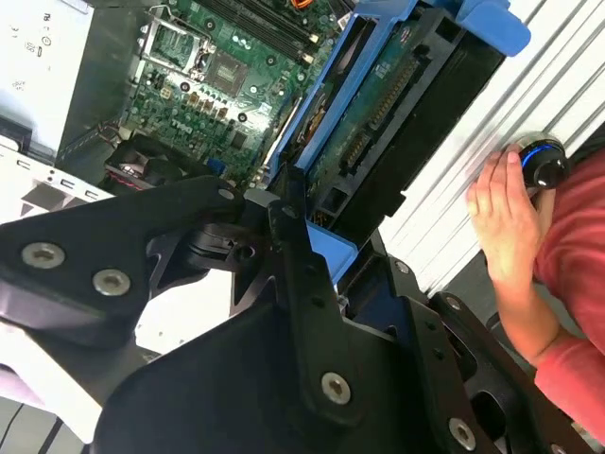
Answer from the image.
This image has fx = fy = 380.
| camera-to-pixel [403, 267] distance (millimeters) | 131 |
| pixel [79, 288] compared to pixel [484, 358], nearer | pixel [79, 288] |
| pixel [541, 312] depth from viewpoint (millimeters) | 639 |
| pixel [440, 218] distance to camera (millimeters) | 565 |
